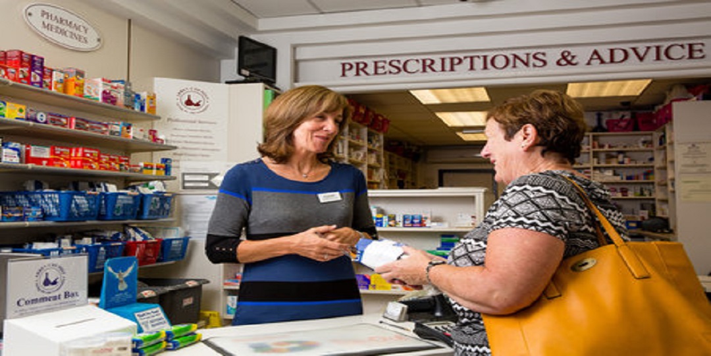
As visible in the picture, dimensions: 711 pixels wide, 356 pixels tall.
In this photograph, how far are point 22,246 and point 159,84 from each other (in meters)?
1.92

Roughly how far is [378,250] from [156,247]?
329cm

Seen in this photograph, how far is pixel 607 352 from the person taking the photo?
118 cm

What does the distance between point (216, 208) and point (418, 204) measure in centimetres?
315

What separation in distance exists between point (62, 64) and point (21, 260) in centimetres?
313

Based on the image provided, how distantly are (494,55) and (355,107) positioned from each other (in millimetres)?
2613

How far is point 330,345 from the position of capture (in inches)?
62.8

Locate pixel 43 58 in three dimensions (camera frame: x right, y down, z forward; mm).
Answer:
(-2000, -765, 3650)

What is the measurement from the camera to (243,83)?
5484mm

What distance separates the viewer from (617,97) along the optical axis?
9.03 metres

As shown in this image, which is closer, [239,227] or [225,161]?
[239,227]

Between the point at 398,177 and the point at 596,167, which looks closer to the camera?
the point at 596,167

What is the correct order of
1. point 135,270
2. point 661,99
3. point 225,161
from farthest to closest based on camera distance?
point 661,99 → point 225,161 → point 135,270

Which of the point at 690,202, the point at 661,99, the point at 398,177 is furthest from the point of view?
the point at 398,177

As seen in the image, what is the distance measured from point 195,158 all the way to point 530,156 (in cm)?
418

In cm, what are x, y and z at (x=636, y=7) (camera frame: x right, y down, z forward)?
(253, -154, 514)

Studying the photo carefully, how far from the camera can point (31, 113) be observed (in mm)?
3523

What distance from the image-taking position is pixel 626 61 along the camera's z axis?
523cm

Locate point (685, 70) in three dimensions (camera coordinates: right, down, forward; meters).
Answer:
(2.97, -0.97, 5.12)

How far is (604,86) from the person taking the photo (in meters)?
8.19

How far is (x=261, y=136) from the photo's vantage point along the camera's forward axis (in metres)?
5.37

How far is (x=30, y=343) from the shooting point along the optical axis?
1.41 metres

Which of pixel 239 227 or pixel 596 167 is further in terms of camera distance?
pixel 596 167
